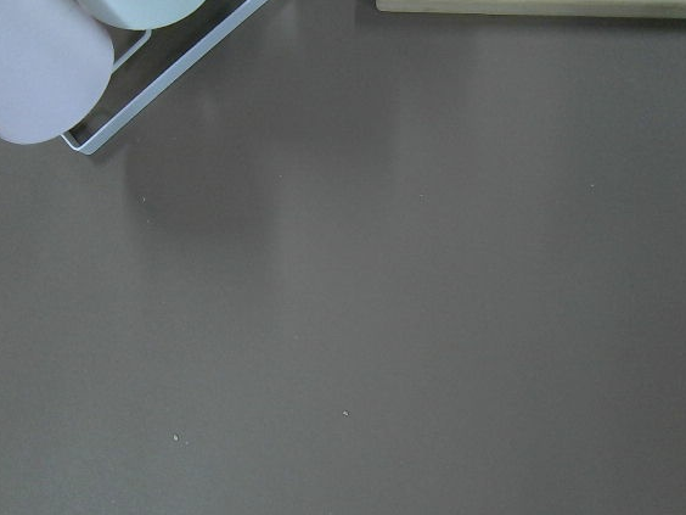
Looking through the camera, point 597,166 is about 34.0 cm away.
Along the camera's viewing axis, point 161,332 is 35.7 cm out.
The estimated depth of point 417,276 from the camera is 34.6 cm.
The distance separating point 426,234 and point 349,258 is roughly 4.9 cm.
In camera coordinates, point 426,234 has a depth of 34.6 cm.
